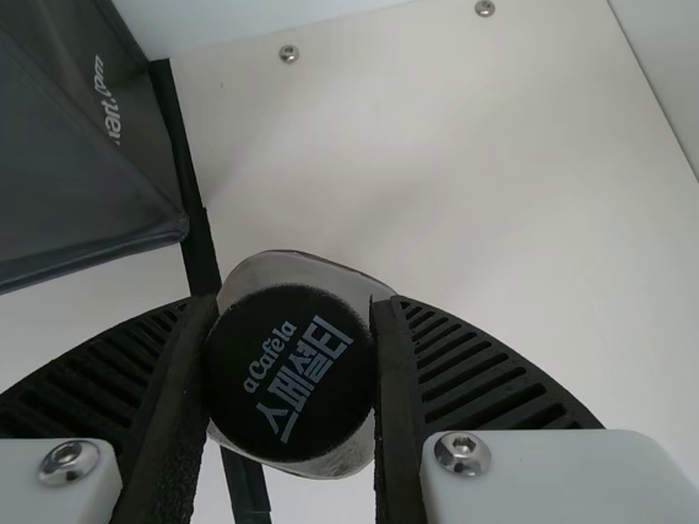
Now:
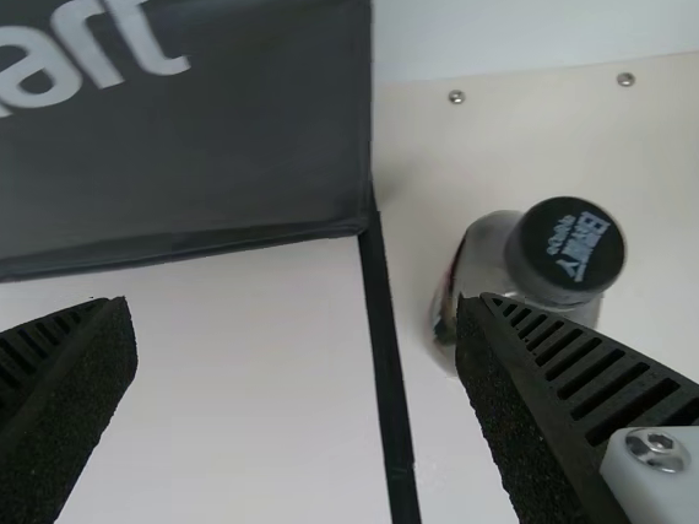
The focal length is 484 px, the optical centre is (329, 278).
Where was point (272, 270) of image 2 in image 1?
[82, 299]
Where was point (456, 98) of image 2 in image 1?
[289, 56]
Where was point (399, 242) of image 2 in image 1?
[231, 242]
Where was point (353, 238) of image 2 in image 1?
[176, 245]
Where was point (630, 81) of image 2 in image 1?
[489, 10]
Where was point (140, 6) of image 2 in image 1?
out of view
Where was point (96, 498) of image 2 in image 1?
out of view
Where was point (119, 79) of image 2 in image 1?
out of view
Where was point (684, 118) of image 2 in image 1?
[552, 48]
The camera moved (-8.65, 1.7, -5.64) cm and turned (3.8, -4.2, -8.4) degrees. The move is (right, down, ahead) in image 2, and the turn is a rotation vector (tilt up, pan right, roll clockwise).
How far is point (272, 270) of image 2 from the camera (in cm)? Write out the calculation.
Same point in image 1: (82, 299)
Lens distortion: small
Corrected for the turn = (82, 299) rotated by (-3.8, 4.2, 8.4) degrees = (122, 297)
Disparity in x = 122 - 272 = -150 px
Pixels from centre = 122 - 329 = -207 px
Depth = (focal length × move right - pixels from centre × move ahead) / disparity = (484 × (-8.65) - (-207) × (-5.64)) / (-150) = (-4186.6 - 1167.48) / (-150) = -5354.08 / (-150) = 35.7 cm
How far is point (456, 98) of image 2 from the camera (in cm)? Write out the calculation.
Same point in image 1: (289, 56)
Lens distortion: small
Corrected for the turn = (289, 56) rotated by (-3.8, 4.2, 8.4) degrees = (355, 93)
Disparity in x = 355 - 456 = -101 px
Pixels from centre = 355 - 329 = 26 px
Depth = (focal length × move right - pixels from centre × move ahead) / disparity = (484 × (-8.65) - 26 × (-5.64)) / (-101) = (-4186.6 - (-146.64)) / (-101) = -4039.96 / (-101) = 40.0 cm
